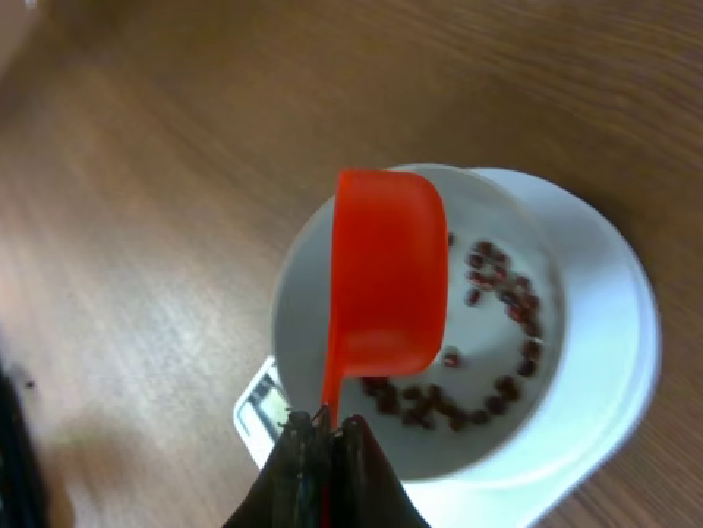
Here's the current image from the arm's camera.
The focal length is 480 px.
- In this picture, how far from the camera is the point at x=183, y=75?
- 45.6 centimeters
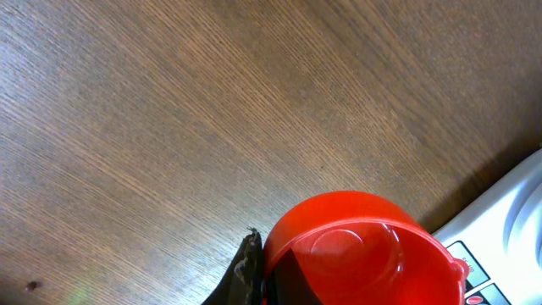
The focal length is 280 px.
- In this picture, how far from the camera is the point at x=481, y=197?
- 23.7 centimeters
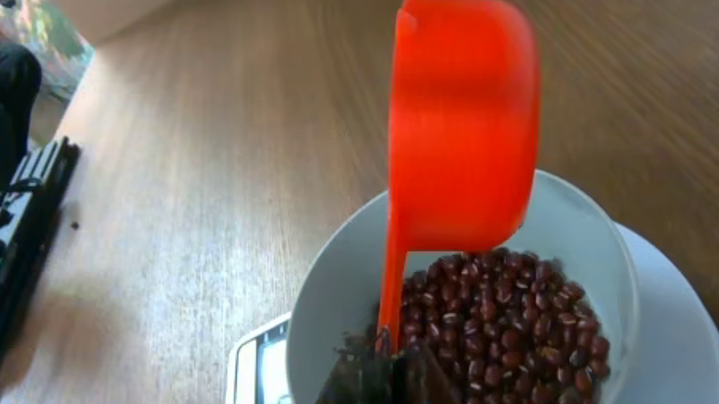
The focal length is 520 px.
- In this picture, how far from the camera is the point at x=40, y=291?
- 46.2 centimeters
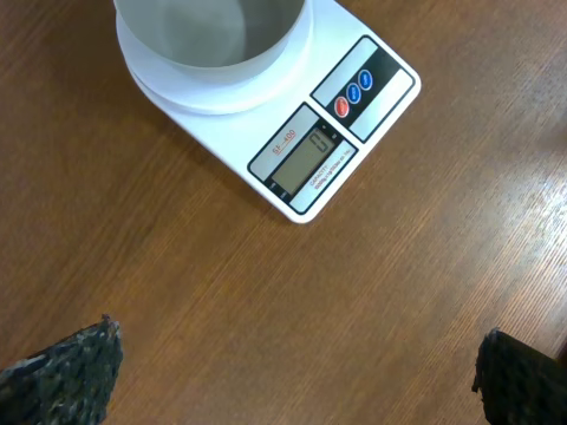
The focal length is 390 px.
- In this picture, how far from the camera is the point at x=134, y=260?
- 30.0 centimeters
